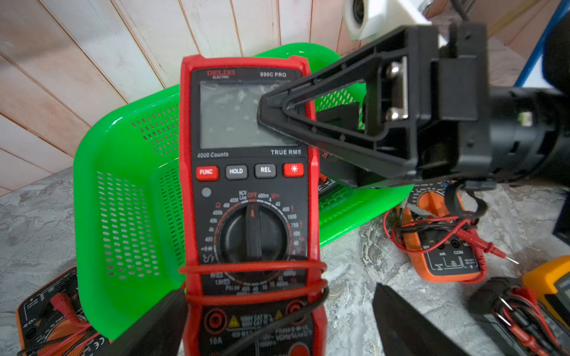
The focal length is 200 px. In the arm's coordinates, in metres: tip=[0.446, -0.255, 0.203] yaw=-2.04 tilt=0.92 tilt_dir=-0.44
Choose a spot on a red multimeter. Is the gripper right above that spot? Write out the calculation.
Red multimeter: at (252, 270)
Spot straight below the gripper: (280, 294)
Gap right in the picture ≈ -0.013 m
Gap up in the picture ≈ 0.010 m
Picture right, in the arm's axes = (cos(yaw), sin(yaw)) = (cos(-2.04), sin(-2.04)) = (-0.452, -0.892)
Picture up, in the arm's axes = (-sin(yaw), cos(yaw)) = (0.892, -0.452)
Move = gap right × picture right + gap up × picture up = -0.013 × (-0.452, -0.892) + 0.010 × (0.892, -0.452) = (0.015, 0.007) m
Goal = tip + move = (0.446, -0.255) + (0.015, 0.007) = (0.461, -0.248) m
Length of the move = √(0.015² + 0.007²) = 0.017 m
Lined up (within 0.02 m)? 0.017 < 0.02, so yes
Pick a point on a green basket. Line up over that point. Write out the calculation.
Green basket: at (129, 227)
Spot straight below the gripper: (280, 294)
Gap right in the picture ≈ -0.200 m
Gap up in the picture ≈ 0.067 m
Picture right, in the arm's axes = (cos(yaw), sin(yaw)) = (cos(-2.04), sin(-2.04)) = (-0.452, -0.892)
Picture up, in the arm's axes = (-sin(yaw), cos(yaw)) = (0.892, -0.452)
Move = gap right × picture right + gap up × picture up = -0.200 × (-0.452, -0.892) + 0.067 × (0.892, -0.452) = (0.150, 0.148) m
Goal = tip + move = (0.446, -0.255) + (0.150, 0.148) = (0.596, -0.107) m
Length of the move = √(0.150² + 0.148²) = 0.211 m
Lined up before the move (within 0.02 m)? 0.211 ≥ 0.02, so no
